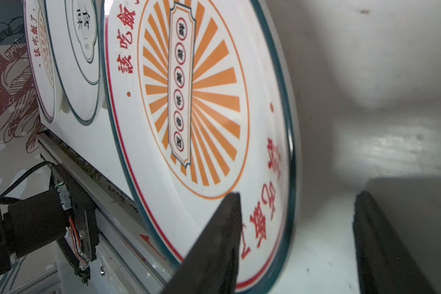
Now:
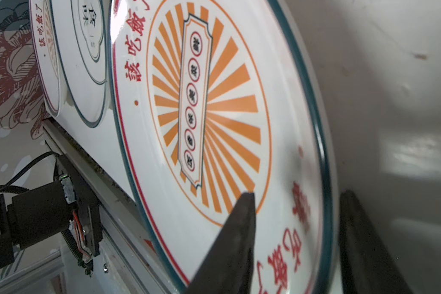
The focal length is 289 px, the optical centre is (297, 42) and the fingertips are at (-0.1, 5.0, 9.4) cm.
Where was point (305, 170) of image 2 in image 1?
[276, 125]
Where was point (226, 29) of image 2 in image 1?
[207, 10]
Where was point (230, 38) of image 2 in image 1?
[210, 19]
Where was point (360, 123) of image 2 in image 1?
[324, 77]
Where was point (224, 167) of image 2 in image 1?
[209, 140]
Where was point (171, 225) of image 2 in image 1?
[163, 206]
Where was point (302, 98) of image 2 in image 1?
[270, 63]
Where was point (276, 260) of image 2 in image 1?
[257, 217]
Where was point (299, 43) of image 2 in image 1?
[266, 13]
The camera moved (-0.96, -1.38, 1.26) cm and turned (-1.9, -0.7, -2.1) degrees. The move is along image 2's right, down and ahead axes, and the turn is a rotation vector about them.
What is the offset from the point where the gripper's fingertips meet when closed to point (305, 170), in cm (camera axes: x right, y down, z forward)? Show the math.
Match in image 1: (276, 125)
Lens distortion: small
Without the rotation = (276, 125) rotated by (1.9, 0.7, 2.1) degrees = (277, 114)
Shift in y = 114 - 170 = -56 px
Pixels from centre = 114 - 42 = 72 px
Depth = (focal length * move down - pixels from centre * move ahead) / shift = (289 * (-1.38) - 72 * 1.26) / (-56) = (-398.82 - 90.72) / (-56) = -489.54 / (-56) = 8.7 cm
Right of the camera ≈ 0.3 cm
Down from the camera ≈ 3.6 cm
From the fingertips = (right, down, depth) - fingertips = (0.3, 3.6, 8.7) - (-0.1, 5.0, 9.4) = (0.4, -1.4, -0.7) cm
Would closing now pinch that exact spot? maybe
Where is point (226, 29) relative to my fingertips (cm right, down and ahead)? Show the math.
Match in image 1: (207, 10)
Lens distortion: small, but non-square pixels can throw off triangulation
Depth by eye ≈ 12.1 cm
Right of the camera = (x - centre x) * depth / focal length = (226 - 297) * 12.1 / 289 = -3.0 cm
Down from the camera = (y - centre y) * depth / focal length = (29 - 42) * 12.1 / 289 = -0.5 cm
From the fingertips = (right, down, depth) - fingertips = (-3.0, -0.5, 12.1) - (-0.1, 5.0, 9.4) = (-2.9, -5.5, 2.7) cm
Would closing now pinch that exact spot? no
